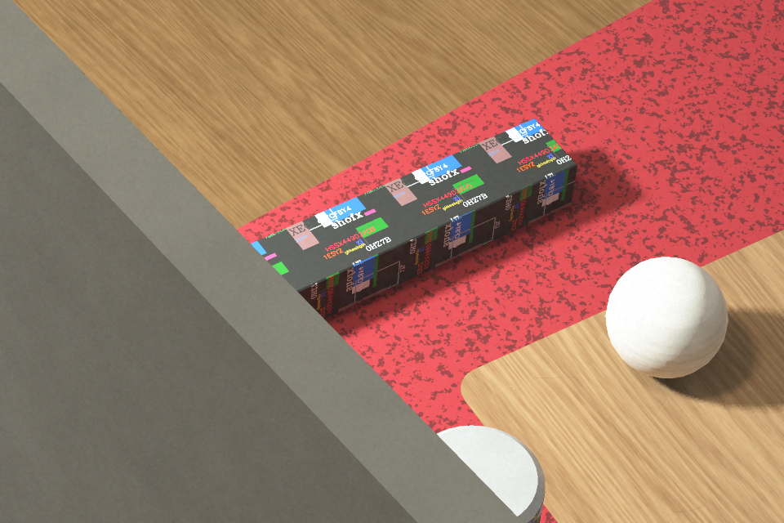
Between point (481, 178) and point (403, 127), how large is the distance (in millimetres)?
1354

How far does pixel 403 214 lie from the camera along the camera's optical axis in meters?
1.39

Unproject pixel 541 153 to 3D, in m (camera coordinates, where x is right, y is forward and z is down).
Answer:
(0.087, 1.427, -0.063)

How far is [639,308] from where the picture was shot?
4.351ft

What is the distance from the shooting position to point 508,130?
143.7cm

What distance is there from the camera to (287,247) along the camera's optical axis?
1.37 meters

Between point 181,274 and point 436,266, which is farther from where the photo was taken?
point 436,266

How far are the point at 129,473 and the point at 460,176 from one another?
2.309 ft

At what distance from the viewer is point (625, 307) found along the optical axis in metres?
1.33

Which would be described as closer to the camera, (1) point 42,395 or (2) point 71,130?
(2) point 71,130

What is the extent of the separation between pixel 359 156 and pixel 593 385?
1.39m

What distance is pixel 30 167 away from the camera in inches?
26.56

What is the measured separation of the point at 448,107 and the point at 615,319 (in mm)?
1461

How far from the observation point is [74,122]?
65.5cm

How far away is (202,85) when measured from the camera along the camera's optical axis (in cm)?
278.5

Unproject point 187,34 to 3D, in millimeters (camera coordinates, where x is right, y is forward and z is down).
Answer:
(-235, 2836, -261)

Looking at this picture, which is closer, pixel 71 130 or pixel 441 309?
pixel 71 130
